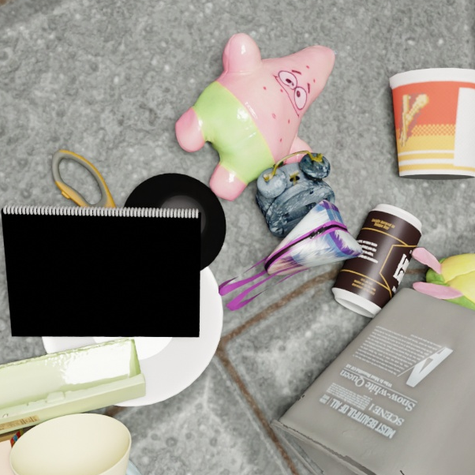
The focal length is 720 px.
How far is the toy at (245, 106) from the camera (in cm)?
86.8
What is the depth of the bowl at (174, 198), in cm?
82.4
